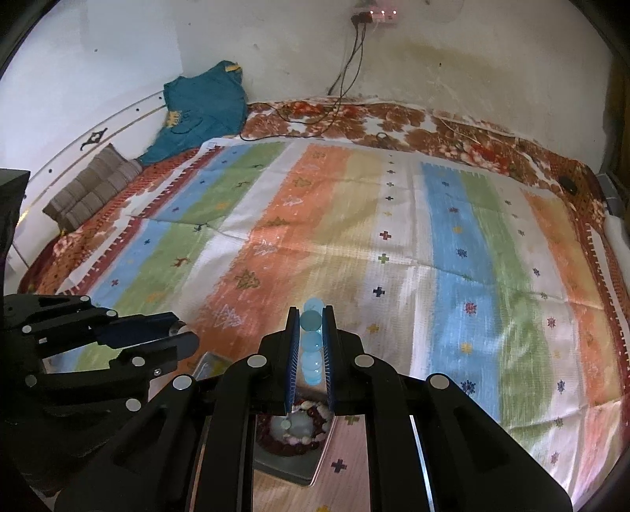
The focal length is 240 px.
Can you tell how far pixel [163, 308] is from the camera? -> About 31.3 cm.
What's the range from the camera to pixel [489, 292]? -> About 30.3 cm.
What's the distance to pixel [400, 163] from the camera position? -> About 57.3 cm.
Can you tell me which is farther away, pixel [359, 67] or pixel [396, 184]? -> Pixel [359, 67].
